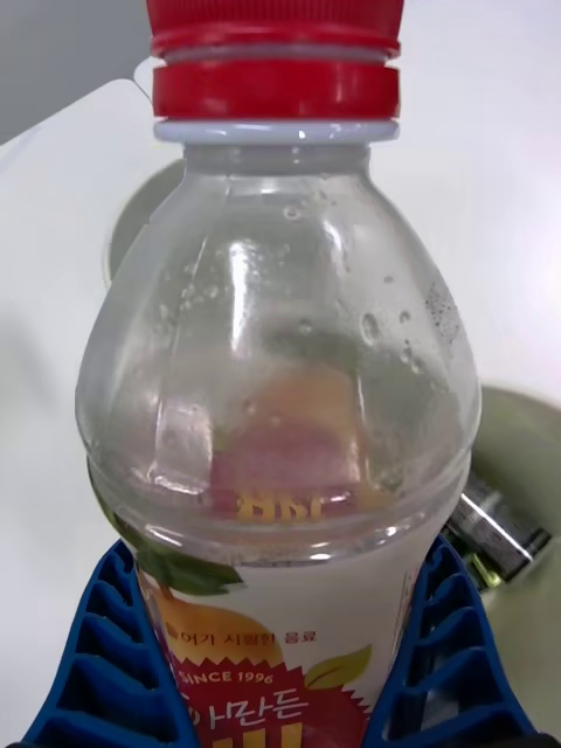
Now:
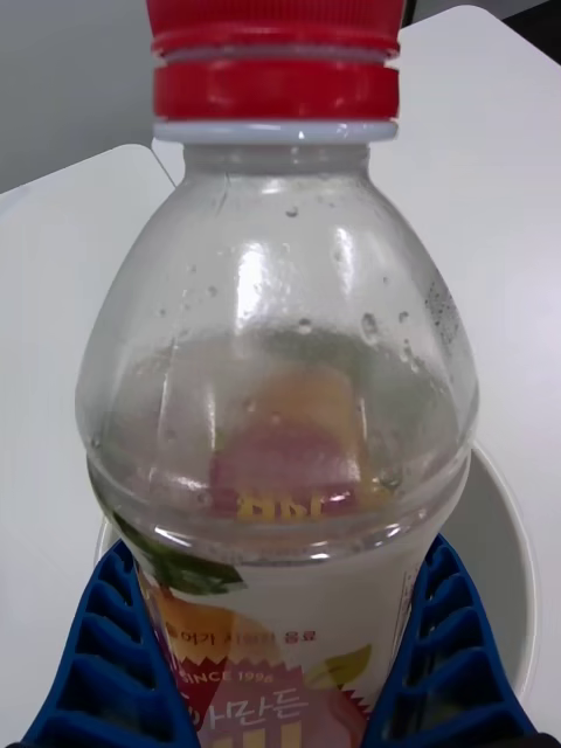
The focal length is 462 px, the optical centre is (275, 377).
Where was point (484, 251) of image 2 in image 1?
[406, 112]
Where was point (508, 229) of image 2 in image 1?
[427, 92]
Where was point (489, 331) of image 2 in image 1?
[409, 170]
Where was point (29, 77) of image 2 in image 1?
[29, 31]
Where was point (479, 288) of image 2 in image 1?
[402, 140]
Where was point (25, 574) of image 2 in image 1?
[72, 378]
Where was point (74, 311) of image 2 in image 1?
[87, 206]
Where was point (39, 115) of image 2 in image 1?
[41, 64]
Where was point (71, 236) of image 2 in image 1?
[79, 155]
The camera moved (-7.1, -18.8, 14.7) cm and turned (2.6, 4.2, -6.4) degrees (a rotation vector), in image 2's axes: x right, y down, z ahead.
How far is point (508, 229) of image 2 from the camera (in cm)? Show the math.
In image 1: (427, 92)
Lens distortion: small
Corrected for the turn = (427, 92) rotated by (-2.6, -4.2, 6.4) degrees = (415, 142)
Disparity in x = 415 - 508 = -93 px
Pixels from centre = 415 - 275 = 140 px
Depth = (focal length * move right - pixels from centre * move ahead) / disparity = (462 * (-7.1) - 140 * 14.7) / (-93) = (-3280.2 - 2058) / (-93) = -5338.2 / (-93) = 57.4 cm
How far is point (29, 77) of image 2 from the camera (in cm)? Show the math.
In image 1: (29, 31)
Lens distortion: too large to triangulate
Depth by eye ≈ 62.3 cm
